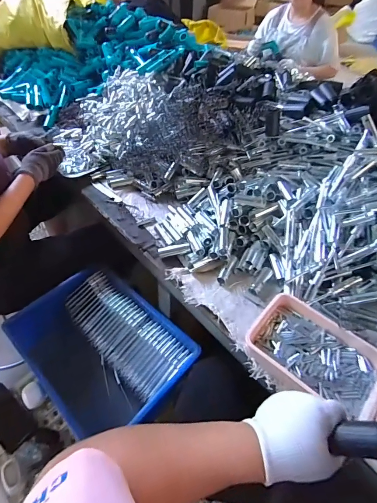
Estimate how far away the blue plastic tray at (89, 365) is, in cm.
79.4
